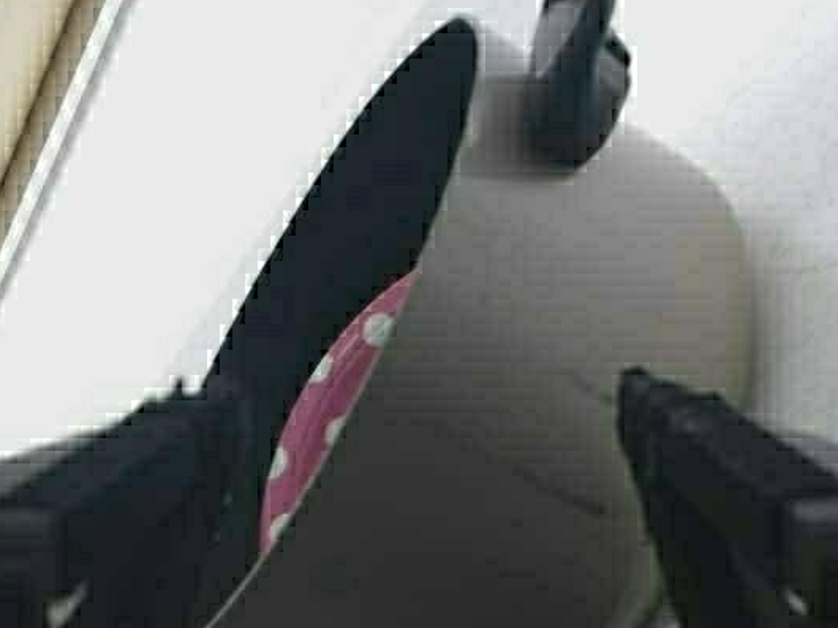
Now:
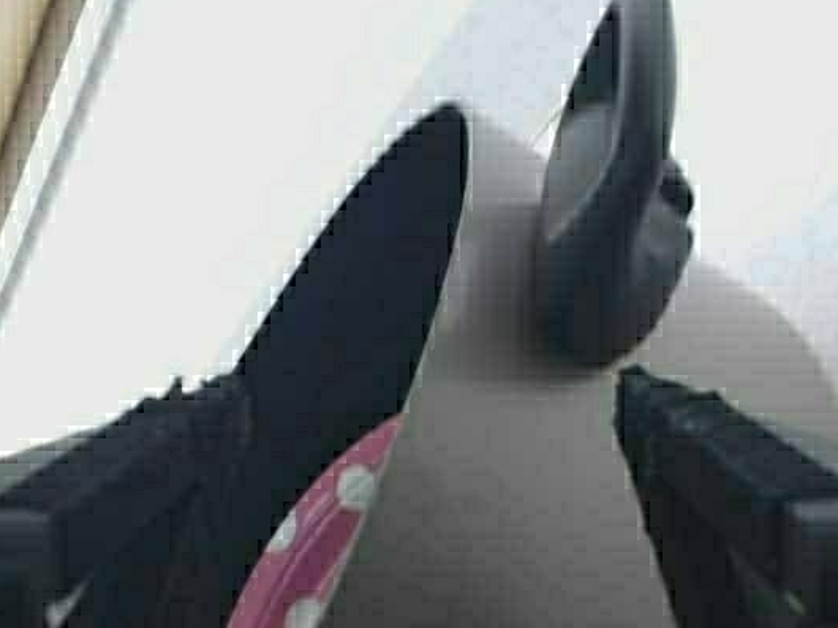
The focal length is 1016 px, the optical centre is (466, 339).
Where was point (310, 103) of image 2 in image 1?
[301, 73]
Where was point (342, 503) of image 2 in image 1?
[368, 341]
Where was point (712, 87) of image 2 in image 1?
[642, 26]
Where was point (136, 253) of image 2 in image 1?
[139, 220]
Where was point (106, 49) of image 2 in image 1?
[119, 31]
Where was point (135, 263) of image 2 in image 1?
[137, 230]
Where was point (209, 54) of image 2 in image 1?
[212, 32]
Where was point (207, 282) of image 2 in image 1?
[204, 244]
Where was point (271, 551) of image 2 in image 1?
[312, 388]
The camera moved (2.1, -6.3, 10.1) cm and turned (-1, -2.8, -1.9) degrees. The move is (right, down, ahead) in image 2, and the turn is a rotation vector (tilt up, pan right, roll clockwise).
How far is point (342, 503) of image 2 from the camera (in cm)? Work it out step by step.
Match in image 1: (368, 341)
Lens distortion: small
Without the rotation = (368, 341) rotated by (1, 2.8, 1.9) degrees = (418, 321)
Shift in y = 321 − 503 = -182 px
Pixels from centre = 321 − 339 = -18 px
Depth = (focal length × move down − pixels from centre × move ahead) / shift = (1016 × (-6.3) − (-18) × 10.1) / (-182) = (-6400.8 − (-181.8)) / (-182) = -6219 / (-182) = 34.2 cm
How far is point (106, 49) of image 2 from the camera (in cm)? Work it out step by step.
Match in image 1: (119, 31)
Lens distortion: small
Without the rotation = (119, 31) rotated by (1, 2.8, 1.9) degrees = (182, 6)
Shift in x = 182 − 106 = 76 px
Pixels from centre = 182 − 466 = -284 px
Depth = (focal length × move right − pixels from centre × move ahead) / shift = (1016 × 2.1 − (-284) × 10.1) / 76 = (2133.6 − (-2868.4)) / 76 = 5002 / 76 = 65.8 cm
